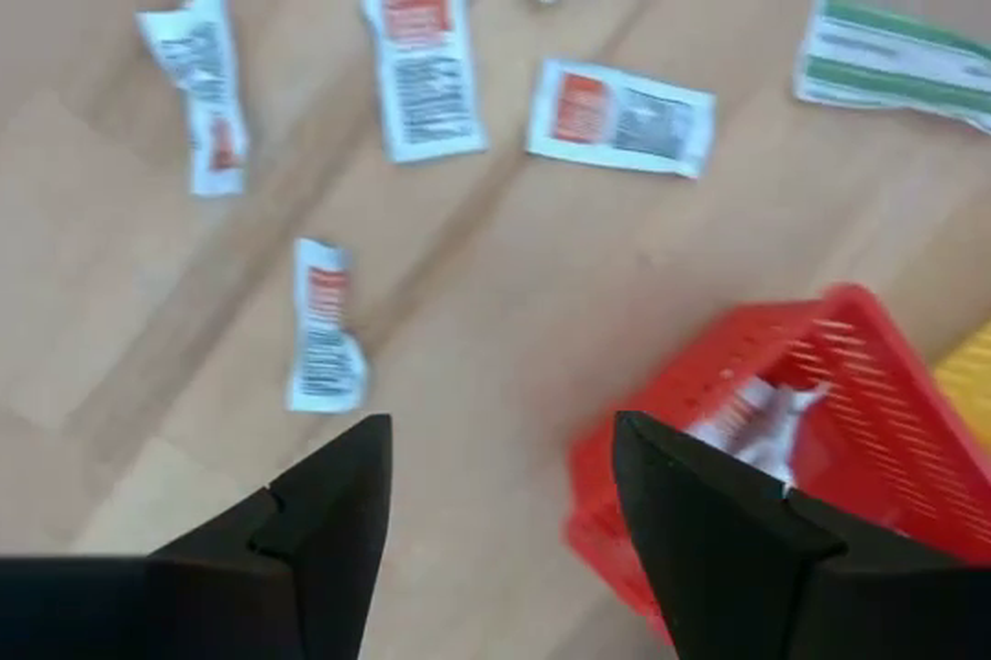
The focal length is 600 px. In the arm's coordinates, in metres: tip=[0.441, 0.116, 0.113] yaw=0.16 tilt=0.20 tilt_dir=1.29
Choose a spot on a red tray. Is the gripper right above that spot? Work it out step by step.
Red tray: pixel (808, 369)
Where the gripper would land: (446, 334)
Gap right in the picture ≈ 0.134 m
Gap up in the picture ≈ -0.012 m
Picture right, in the arm's axes = (cos(yaw), sin(yaw)) = (cos(0.16), sin(0.16)) = (0.987, 0.159)
Picture up, in the arm's axes = (-sin(yaw), cos(yaw)) = (-0.159, 0.987)
Move = gap right × picture right + gap up × picture up = 0.134 × (0.987, 0.159) + (-0.012) × (-0.159, 0.987) = (0.134, 0.009) m
Goal = tip + move = (0.441, 0.116) + (0.134, 0.009) = (0.575, 0.125) m
Length of the move = √(0.134² + 0.009²) = 0.134 m
Lined up (within 0.02 m)? 0.134 ≥ 0.02, so no
